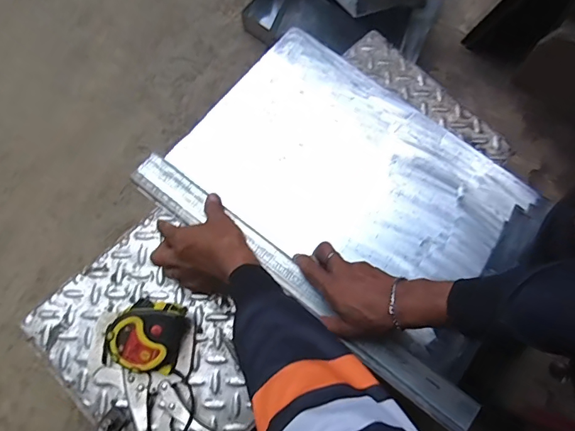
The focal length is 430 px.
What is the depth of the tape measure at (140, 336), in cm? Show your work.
Edge pixels: (105, 332), (187, 332)
Physical span ≈ 9.8 cm
Apparent span = 187 - 105 = 82 px
Distance = focal length * physical span / apparent span = 430 * 9.8 / 82 = 51.4 cm
